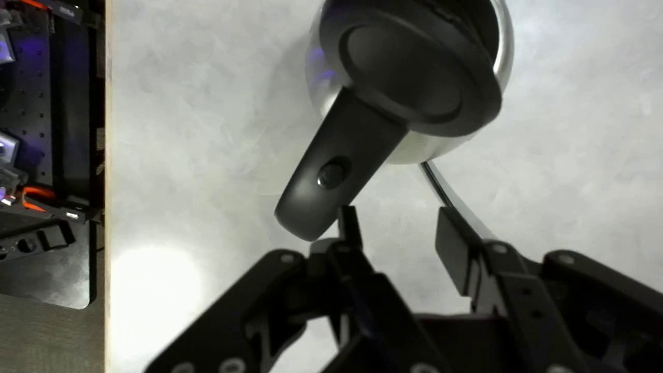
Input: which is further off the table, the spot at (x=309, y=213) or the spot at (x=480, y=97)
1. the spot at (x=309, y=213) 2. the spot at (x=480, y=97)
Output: 2
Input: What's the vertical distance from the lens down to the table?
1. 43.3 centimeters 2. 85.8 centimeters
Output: 1
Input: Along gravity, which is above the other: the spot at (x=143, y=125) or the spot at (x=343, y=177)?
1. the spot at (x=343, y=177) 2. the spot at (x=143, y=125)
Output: 1
